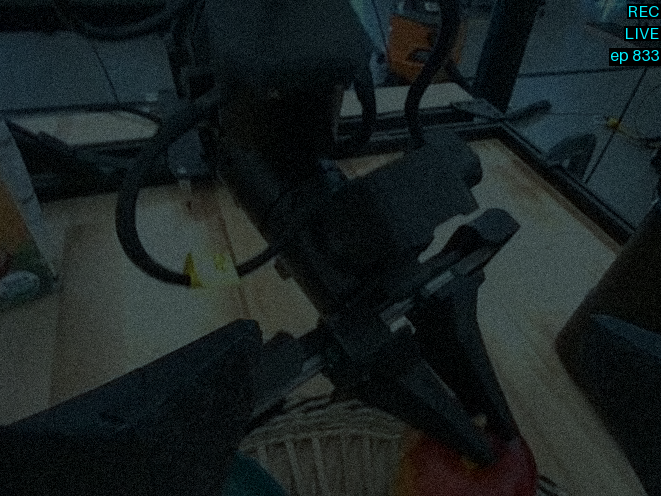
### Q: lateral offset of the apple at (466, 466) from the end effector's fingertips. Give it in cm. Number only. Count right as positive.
2.5

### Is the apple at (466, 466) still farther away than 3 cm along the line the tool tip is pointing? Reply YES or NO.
YES

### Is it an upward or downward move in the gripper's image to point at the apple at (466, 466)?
down

